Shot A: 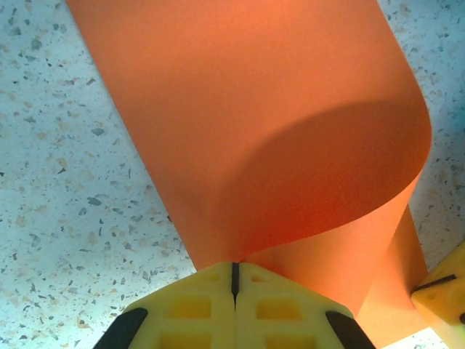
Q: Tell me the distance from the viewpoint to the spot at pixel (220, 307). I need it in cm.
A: 6.4 cm
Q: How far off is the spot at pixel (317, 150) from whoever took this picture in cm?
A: 10.8 cm
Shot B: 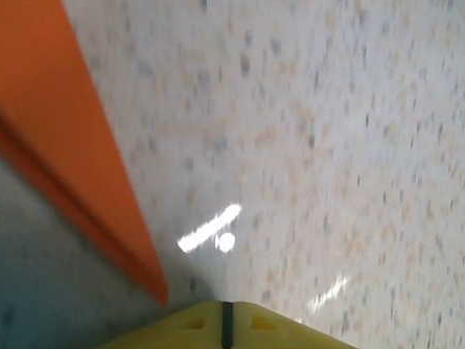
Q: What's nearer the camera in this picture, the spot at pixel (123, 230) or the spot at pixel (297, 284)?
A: the spot at pixel (123, 230)
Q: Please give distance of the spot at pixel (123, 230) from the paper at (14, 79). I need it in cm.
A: 3.3 cm
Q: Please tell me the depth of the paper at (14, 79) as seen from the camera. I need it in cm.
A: 6.4 cm
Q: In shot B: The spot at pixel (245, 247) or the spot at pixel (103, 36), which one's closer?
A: the spot at pixel (103, 36)
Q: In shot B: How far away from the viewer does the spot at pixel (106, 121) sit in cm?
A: 7.5 cm
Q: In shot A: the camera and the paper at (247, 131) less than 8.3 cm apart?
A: no
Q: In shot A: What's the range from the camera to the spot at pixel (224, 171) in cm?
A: 10.7 cm
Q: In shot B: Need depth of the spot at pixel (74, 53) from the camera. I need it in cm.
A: 7.0 cm
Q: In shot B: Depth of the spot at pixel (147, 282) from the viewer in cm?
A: 8.3 cm
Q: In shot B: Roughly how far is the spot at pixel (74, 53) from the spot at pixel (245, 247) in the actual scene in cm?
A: 5.6 cm
